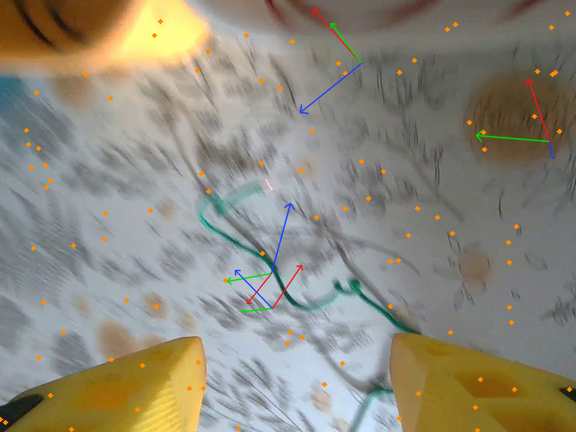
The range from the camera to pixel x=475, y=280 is 16.4 cm.
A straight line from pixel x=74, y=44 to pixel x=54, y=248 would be 15.1 cm long.
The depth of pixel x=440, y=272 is 17.0 cm.
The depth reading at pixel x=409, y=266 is 17.5 cm.
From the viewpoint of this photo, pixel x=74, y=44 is 22.4 cm away.
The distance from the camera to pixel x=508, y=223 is 15.4 cm.
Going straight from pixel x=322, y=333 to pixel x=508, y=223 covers 10.9 cm.
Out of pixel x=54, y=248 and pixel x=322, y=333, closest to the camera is pixel x=322, y=333.
